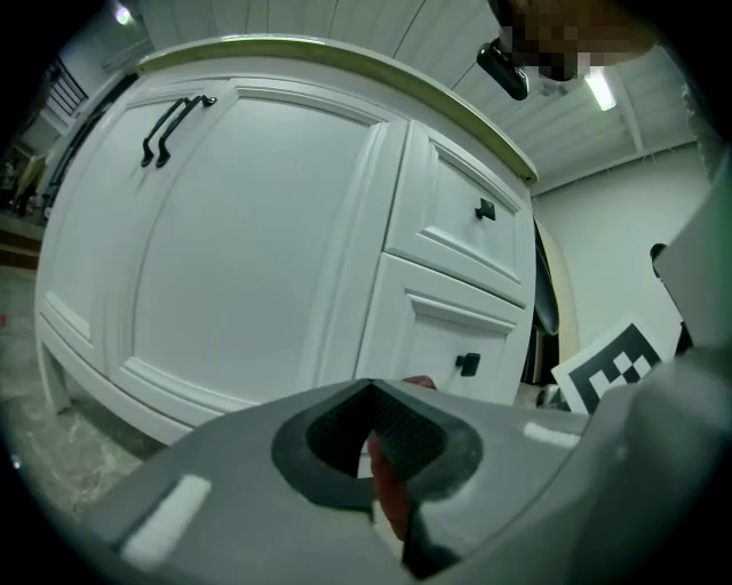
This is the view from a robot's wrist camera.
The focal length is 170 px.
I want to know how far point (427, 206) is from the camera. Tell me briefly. 18.7 cm from the camera.
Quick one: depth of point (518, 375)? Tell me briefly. The depth is 25.4 cm.
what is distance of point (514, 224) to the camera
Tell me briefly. About 25.3 cm from the camera.
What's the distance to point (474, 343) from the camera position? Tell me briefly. 21.0 cm.
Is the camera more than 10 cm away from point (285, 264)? yes
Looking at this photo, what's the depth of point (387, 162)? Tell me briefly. It's 17.4 cm away.
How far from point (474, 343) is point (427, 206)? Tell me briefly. Roughly 19.1 cm.
